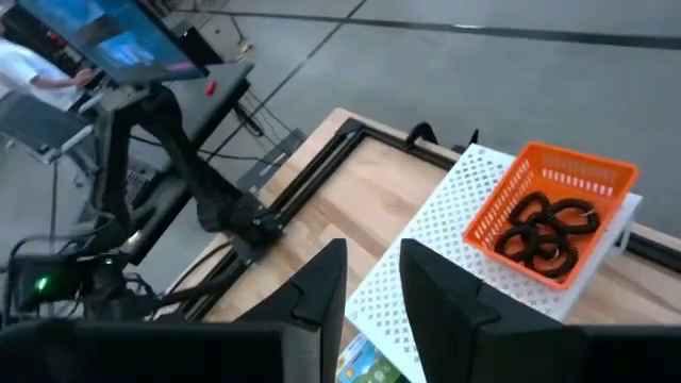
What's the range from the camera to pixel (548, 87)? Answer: 1.8 metres
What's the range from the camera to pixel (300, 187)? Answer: 0.9 metres
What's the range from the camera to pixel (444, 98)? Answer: 2.1 metres
